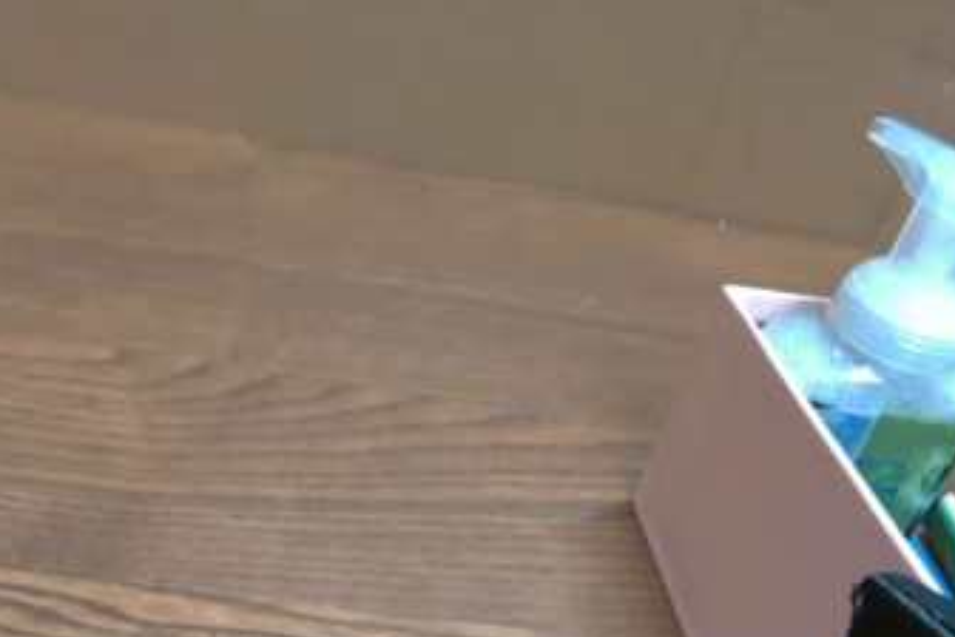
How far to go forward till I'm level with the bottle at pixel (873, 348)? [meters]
Roughly 0.176 meters
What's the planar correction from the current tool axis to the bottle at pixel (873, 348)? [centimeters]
14.7 centimeters right and 7.2 centimeters down
